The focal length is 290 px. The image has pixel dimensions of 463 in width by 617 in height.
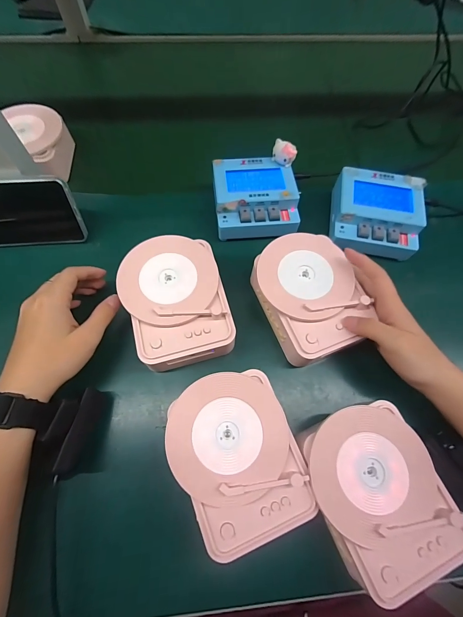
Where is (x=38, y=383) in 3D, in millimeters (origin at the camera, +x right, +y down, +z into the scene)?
(-158, 62, 235)

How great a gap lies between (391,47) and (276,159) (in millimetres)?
317

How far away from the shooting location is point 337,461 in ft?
0.78

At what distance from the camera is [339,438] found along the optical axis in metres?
0.24

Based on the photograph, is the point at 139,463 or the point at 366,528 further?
the point at 139,463

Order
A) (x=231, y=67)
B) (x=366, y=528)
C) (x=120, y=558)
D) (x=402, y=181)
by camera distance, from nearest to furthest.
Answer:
(x=366, y=528) → (x=120, y=558) → (x=402, y=181) → (x=231, y=67)

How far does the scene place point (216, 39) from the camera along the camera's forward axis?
563 millimetres

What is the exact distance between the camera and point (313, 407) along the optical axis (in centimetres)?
29.9

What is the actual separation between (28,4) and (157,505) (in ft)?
3.12

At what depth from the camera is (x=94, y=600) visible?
0.768 ft

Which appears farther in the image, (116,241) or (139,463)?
(116,241)

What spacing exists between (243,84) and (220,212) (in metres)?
0.44

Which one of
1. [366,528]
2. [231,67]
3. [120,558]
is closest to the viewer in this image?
[366,528]

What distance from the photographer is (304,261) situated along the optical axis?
12.14 inches

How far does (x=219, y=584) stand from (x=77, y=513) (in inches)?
5.99

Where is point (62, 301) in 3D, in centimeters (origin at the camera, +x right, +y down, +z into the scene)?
(-15.5, -0.7, 26.3)

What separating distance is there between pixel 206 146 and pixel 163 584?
69.3cm

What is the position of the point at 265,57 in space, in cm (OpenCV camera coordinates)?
(6.8, -49.8, 56.9)

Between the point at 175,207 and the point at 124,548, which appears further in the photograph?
the point at 175,207

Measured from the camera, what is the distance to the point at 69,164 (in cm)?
42.3

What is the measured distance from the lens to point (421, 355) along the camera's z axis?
0.25 meters

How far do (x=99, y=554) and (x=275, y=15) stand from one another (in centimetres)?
112.3

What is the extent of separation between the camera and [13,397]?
0.22 m
